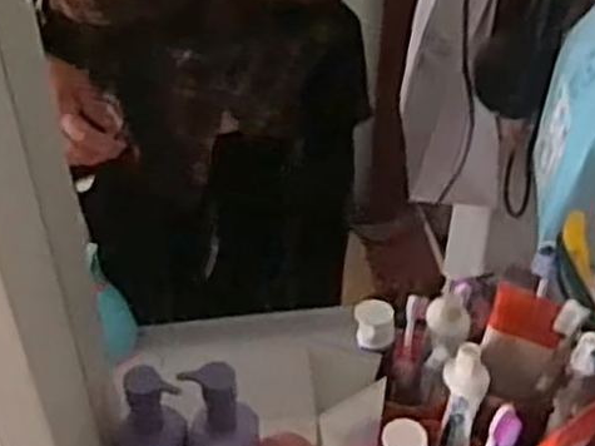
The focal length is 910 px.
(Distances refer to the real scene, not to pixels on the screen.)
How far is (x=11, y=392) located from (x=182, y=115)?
52.8 centimetres

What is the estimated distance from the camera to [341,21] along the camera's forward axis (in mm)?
1024

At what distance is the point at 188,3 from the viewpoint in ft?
3.02

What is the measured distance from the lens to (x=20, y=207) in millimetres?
486

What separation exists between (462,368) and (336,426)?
104mm

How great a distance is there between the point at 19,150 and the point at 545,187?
53.9 cm

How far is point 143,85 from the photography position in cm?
96.2

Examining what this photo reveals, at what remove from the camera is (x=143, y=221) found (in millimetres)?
1087

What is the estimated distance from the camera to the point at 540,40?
3.242 ft

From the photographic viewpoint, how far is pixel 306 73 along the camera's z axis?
1.01 meters

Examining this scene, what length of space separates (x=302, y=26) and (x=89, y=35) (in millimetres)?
223

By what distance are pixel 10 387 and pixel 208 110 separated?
0.53 meters

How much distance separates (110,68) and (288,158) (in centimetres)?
23.0

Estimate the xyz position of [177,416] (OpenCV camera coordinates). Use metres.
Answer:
(-0.103, 0.166, 0.766)

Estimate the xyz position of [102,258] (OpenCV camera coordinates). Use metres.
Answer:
(-0.261, 0.047, 1.196)

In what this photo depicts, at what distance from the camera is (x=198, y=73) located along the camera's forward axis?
0.95 meters

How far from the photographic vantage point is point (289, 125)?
1031 mm

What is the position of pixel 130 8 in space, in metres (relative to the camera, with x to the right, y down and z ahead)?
(-0.168, -0.216, 0.915)

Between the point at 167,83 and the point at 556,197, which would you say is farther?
the point at 167,83
